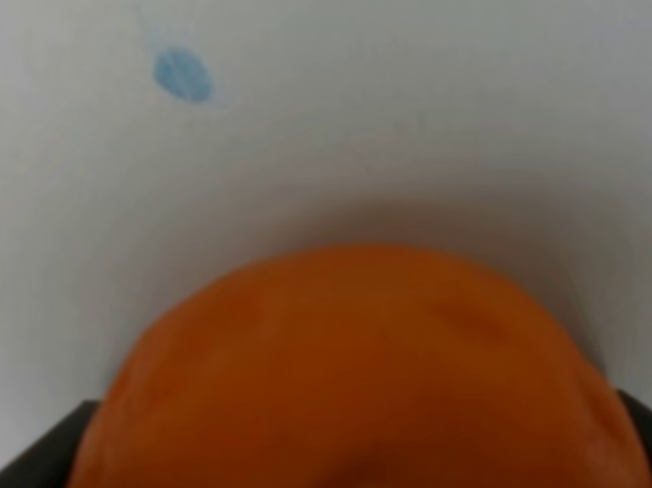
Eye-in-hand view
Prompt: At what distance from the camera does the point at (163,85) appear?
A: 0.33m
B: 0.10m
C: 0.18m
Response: B: 0.10m

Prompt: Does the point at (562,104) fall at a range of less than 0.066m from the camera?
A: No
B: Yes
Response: A: No

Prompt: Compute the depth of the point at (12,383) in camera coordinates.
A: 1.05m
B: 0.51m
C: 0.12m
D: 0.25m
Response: C: 0.12m

